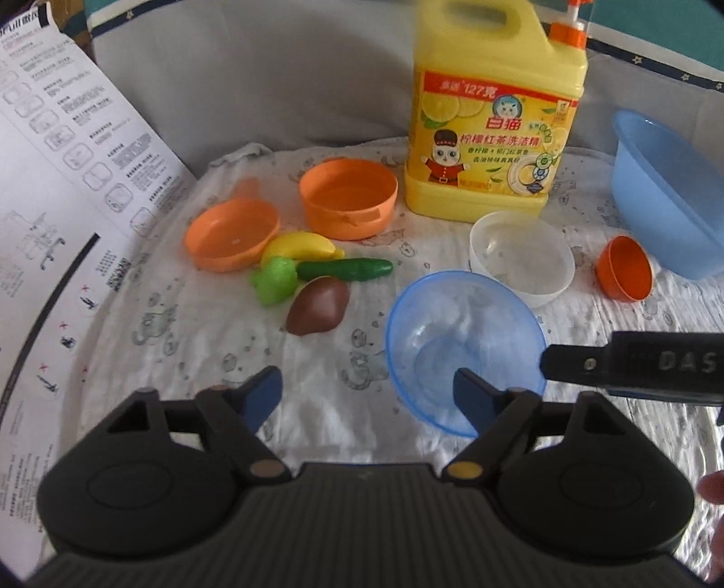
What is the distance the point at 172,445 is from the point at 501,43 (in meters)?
0.299

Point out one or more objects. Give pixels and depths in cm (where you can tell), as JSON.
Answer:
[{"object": "printed sheet", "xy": [59, 204]}, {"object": "clear blue bowl", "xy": [466, 348]}, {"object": "small dark orange bowl", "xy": [625, 269], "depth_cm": 26.1}, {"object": "orange pot", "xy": [349, 199], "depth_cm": 33.0}, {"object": "big blue basin", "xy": [665, 195]}, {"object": "orange pan", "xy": [231, 235], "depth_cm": 30.8}]

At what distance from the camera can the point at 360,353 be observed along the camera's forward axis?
9.26 inches

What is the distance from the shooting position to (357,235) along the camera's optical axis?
0.295 meters

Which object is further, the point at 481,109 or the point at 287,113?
the point at 287,113

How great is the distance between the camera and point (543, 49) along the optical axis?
0.615 feet

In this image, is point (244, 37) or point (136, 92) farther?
point (136, 92)

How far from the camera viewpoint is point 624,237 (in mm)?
252

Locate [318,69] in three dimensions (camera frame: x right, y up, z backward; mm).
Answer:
(-58, 277, -353)

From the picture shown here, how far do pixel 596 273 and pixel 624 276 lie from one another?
0.107ft

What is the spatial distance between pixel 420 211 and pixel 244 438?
293 mm

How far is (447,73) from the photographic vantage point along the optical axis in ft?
0.713

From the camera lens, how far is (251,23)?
305mm

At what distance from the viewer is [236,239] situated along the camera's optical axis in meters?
0.305

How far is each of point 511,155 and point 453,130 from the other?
0.188ft

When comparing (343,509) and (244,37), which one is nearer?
(343,509)

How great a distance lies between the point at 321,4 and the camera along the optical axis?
0.289 metres

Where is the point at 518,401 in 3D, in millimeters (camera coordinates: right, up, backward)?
(46, -33, -89)
